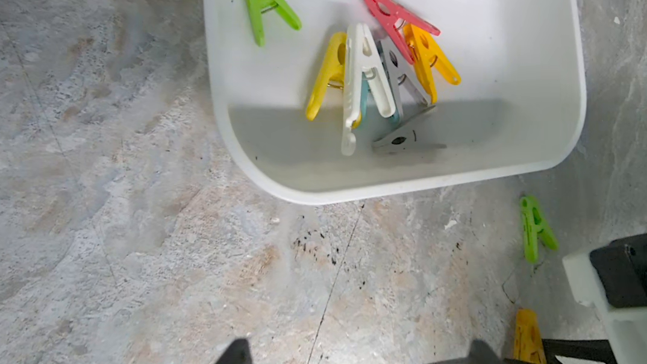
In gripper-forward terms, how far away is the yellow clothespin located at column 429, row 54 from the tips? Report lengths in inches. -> 8.7 inches
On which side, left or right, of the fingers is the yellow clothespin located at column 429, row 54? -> right
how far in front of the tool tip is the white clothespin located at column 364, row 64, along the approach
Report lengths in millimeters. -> 189 millimeters
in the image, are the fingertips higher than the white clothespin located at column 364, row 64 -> no
